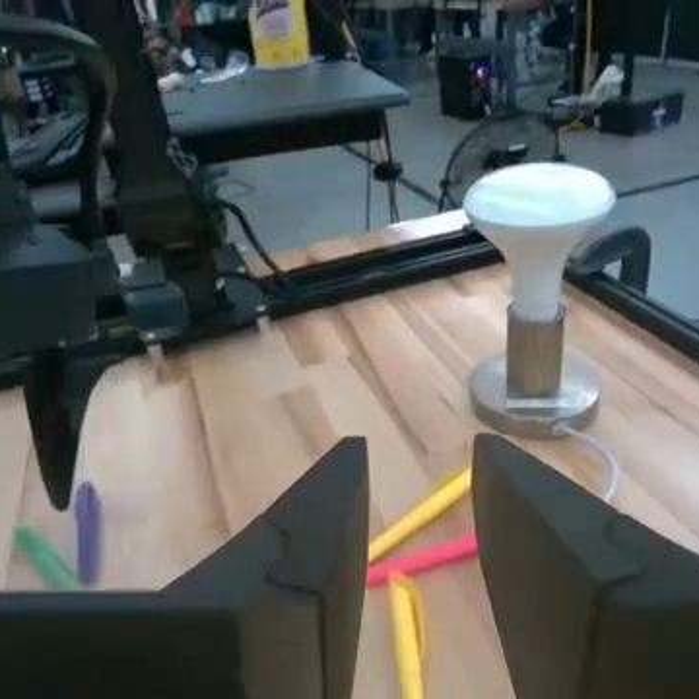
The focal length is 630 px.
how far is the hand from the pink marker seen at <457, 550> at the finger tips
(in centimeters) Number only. 27.6
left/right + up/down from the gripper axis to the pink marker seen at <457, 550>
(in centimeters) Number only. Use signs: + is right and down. [4.4, 17.9]
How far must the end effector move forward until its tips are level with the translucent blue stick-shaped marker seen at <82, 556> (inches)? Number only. 9.0
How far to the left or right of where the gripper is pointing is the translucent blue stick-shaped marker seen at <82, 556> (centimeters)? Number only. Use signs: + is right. -18.8
